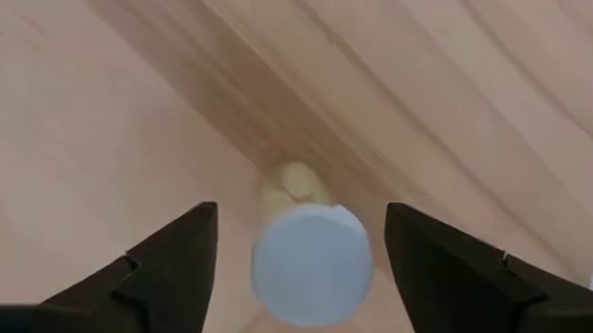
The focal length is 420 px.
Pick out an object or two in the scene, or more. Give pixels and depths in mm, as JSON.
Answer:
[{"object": "small bottle", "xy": [309, 258], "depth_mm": 89}]

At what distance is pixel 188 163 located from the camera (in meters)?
0.144

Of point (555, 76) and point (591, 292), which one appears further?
point (555, 76)

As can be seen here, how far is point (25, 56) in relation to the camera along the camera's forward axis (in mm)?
133

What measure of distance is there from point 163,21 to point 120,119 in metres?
0.037

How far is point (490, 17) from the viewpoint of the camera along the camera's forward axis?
142 millimetres

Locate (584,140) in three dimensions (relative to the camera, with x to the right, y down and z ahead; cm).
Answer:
(10.1, -0.9, 15.3)

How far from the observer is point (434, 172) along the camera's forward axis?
0.497 ft

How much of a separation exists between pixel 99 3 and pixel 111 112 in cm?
3.6

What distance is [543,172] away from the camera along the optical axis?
154 millimetres

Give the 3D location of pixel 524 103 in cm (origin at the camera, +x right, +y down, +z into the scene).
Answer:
(7.9, -2.2, 14.9)

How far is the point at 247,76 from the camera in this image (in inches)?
5.49

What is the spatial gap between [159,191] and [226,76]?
0.047 metres

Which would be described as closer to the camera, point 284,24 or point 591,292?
point 591,292

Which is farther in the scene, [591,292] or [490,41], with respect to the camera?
[490,41]

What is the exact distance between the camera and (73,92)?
13.7 centimetres

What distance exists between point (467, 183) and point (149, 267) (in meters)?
0.121

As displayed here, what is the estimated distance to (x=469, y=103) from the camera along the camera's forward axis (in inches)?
5.79
